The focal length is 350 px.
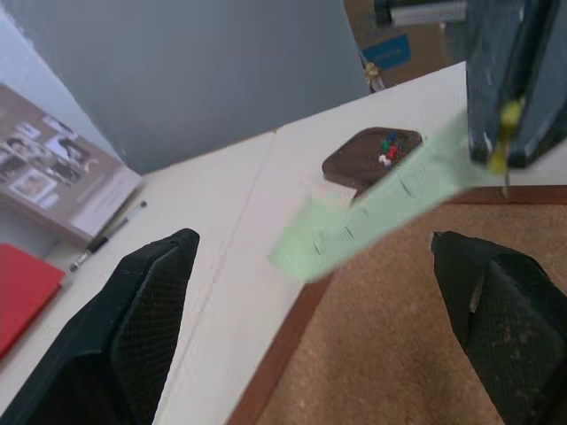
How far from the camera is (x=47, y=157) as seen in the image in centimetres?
54.4

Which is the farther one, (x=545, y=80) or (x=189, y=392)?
(x=189, y=392)

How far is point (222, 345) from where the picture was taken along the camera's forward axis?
0.860 ft

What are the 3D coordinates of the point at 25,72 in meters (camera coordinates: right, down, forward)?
(-0.476, -0.260, 0.632)

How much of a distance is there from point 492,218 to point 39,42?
0.79 meters

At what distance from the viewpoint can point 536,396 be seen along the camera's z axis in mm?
61

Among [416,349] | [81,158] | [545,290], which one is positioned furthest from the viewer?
[81,158]

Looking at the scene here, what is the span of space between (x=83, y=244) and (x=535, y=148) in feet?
1.92

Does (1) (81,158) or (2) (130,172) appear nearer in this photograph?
(1) (81,158)

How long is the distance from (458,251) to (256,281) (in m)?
0.23

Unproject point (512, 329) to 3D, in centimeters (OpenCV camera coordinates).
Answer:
(4.3, 2.2, 6.5)

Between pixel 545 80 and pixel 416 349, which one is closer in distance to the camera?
pixel 545 80

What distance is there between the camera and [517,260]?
0.07m

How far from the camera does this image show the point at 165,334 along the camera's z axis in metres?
0.08

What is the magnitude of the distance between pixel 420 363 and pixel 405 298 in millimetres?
43

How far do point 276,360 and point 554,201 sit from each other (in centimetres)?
20.7

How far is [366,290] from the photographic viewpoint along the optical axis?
0.777 ft

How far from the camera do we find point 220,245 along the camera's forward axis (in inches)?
14.71

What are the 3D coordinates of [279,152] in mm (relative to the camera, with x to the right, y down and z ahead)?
(-7, -87, 497)

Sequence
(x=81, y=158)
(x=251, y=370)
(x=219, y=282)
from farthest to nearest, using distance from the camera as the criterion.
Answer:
(x=81, y=158) → (x=219, y=282) → (x=251, y=370)

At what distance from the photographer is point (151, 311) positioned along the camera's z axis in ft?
0.23

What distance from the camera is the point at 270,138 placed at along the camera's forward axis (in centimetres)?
56.0

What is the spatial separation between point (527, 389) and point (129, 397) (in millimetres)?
72
